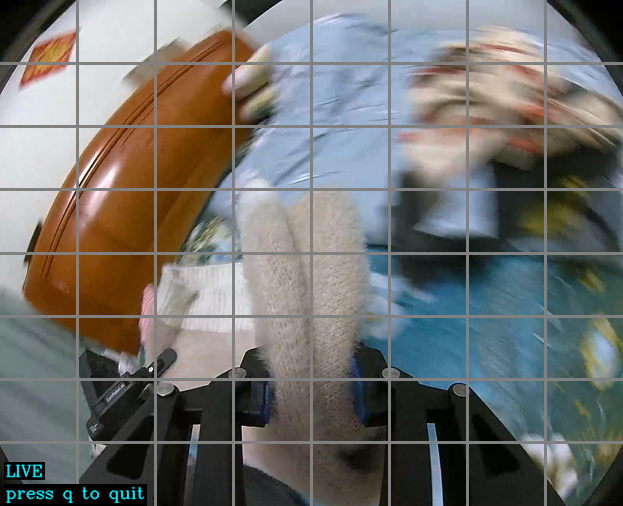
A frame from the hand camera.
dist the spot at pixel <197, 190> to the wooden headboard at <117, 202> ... 36 cm
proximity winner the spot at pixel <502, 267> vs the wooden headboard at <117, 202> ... The spot at pixel <502, 267>
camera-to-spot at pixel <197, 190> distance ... 91 cm
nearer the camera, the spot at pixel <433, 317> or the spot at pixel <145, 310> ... The spot at pixel <433, 317>
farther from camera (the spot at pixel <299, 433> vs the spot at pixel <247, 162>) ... The spot at pixel <247, 162>
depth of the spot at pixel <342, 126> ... 51 cm
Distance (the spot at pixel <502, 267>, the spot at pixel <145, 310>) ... 104 cm
